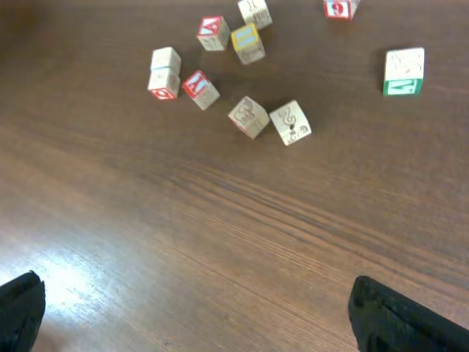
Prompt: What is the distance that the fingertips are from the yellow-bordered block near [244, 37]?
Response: About 0.352 m

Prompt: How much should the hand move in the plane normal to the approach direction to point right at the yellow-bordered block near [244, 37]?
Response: Right by 0.057 m and up by 0.064 m

